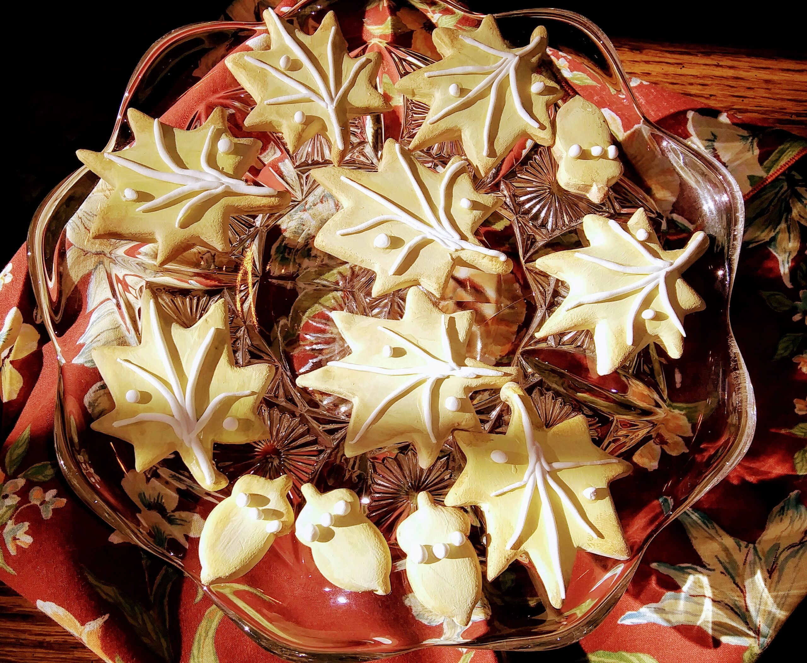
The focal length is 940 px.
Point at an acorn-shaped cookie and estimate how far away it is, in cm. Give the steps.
Position in the image: (441, 560)
Edge pixels: (420, 494), (461, 624)
Size in pixels = √((461 − 420)² + (624 − 494)²) = 136 px
Actual size ≈ 5.6 cm
Depth = focal length × actual size / size in pixels = 940 × 5.6 / 136 = 38.7 cm
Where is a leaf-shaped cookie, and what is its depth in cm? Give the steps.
Position in the image: (178, 185)
Edge pixels: (102, 203), (287, 193)
Size in pixels = √((287 − 102)² + (203 − 193)²) = 185 px
Actual size ≈ 7.9 cm
Depth = focal length × actual size / size in pixels = 940 × 7.9 / 185 = 40.1 cm
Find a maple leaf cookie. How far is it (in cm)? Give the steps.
Position in the image: (541, 494)
Edge pixels: (502, 389), (573, 564)
Size in pixels = √((573 − 502)² + (564 − 389)²) = 189 px
Actual size ≈ 7.8 cm
Depth = focal length × actual size / size in pixels = 940 × 7.8 / 189 = 38.8 cm
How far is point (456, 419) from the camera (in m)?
0.390
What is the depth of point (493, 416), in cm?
43.8
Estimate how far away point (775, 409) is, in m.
0.469
